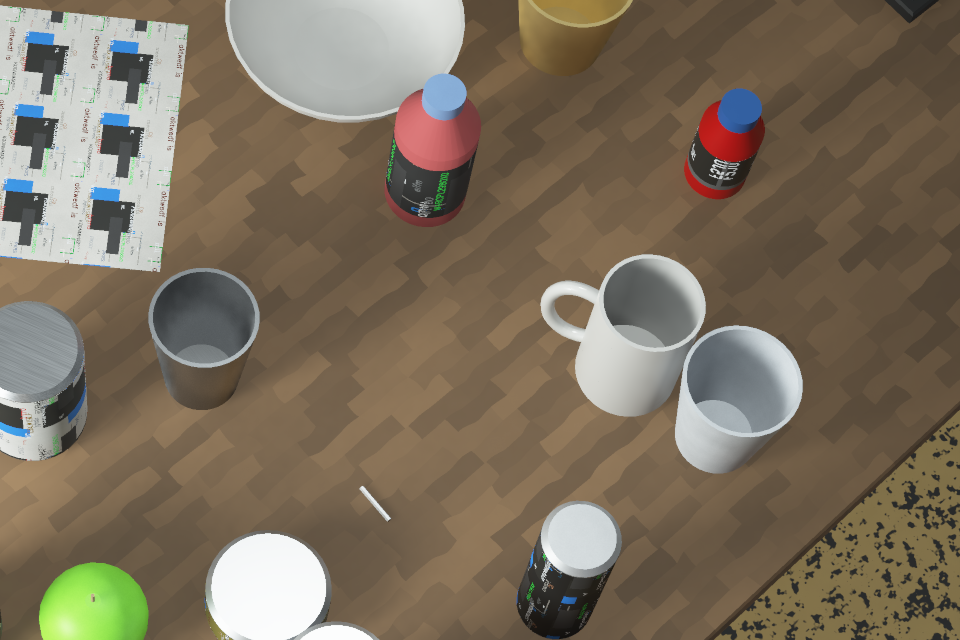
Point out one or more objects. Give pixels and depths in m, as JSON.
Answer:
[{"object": "cup", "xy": [203, 334], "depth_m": 1.837}, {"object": "can", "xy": [266, 588], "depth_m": 1.742}]

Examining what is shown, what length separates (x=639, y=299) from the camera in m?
1.85

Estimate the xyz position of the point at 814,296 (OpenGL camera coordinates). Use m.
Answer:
(0.249, 0.017, -1.926)

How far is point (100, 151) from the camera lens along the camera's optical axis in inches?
75.16

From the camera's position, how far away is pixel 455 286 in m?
1.90

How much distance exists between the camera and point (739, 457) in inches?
71.47

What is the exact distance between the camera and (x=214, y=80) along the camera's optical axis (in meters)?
1.95

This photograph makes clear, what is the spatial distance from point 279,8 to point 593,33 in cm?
24.4

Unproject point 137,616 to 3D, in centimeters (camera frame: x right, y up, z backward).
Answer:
(-22.5, -19.5, -170.4)

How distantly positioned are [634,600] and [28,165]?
544mm

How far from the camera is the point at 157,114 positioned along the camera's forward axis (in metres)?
1.93

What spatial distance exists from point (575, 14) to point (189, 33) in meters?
0.30

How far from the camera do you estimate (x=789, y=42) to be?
6.626 ft

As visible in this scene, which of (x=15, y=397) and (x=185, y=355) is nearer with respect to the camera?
(x=15, y=397)

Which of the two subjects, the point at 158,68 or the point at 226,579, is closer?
the point at 226,579

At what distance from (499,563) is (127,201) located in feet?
1.26

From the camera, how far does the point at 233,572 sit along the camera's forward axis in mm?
1744

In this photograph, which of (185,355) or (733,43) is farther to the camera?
(733,43)
